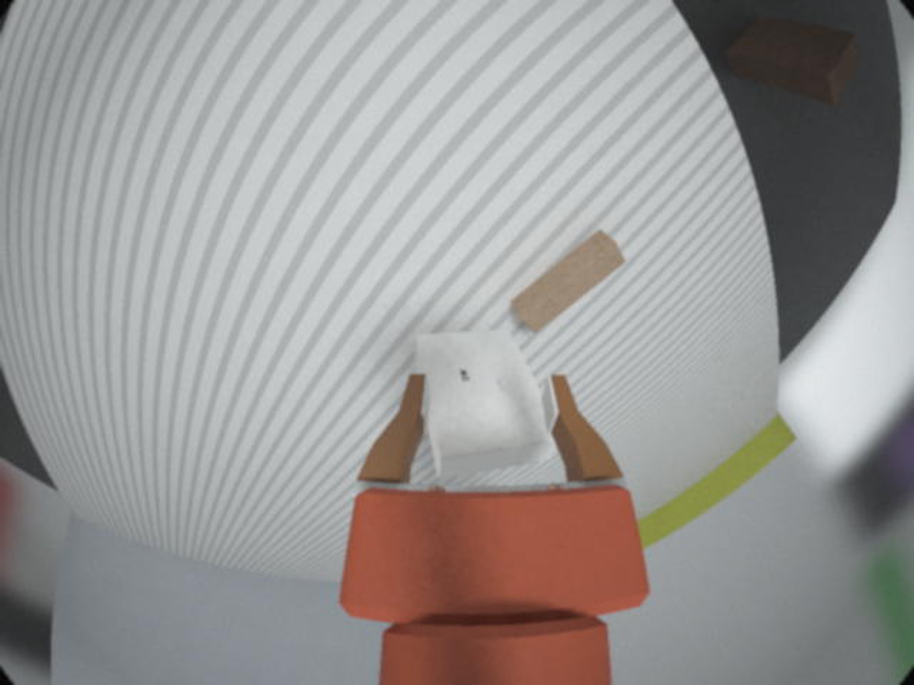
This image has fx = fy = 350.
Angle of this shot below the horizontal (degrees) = 47
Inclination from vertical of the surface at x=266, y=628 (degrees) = 0
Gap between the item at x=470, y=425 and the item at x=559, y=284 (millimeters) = 16
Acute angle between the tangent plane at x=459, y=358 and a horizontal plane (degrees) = 90
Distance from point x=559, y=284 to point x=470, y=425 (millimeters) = 110
